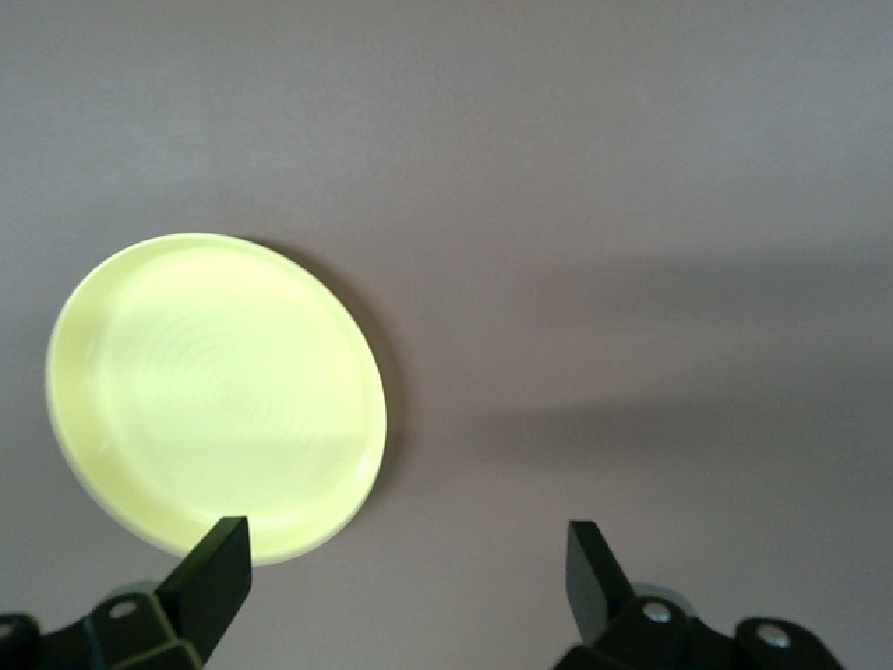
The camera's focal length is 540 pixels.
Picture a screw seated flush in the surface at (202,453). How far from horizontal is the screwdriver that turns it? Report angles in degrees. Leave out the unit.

89

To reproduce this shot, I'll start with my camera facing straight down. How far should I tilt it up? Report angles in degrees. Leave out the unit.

15

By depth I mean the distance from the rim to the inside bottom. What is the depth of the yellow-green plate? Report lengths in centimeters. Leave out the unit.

1.3

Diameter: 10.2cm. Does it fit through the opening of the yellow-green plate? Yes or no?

Yes.

